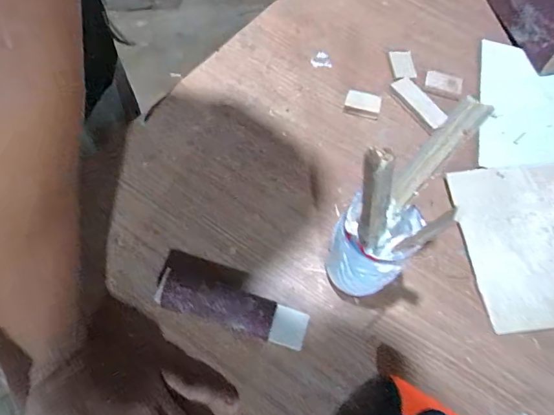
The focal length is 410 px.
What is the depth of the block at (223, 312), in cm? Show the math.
Edge pixels: (157, 284), (306, 332)
Actual span ≈ 13.5 cm
Apparent span = √((306 − 157)² + (332 − 284)²) = 157 px
Distance from the camera = focal length × actual span / apparent span = 410 × 13.5 / 157 = 35.3 cm
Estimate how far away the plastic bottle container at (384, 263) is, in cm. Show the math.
Edge pixels: (361, 192), (335, 288)
Actual span ≈ 8.3 cm
Apparent span = √((361 − 335)² + (288 − 192)²) = 99 px
Distance from the camera = focal length × actual span / apparent span = 410 × 8.3 / 99 = 34.4 cm
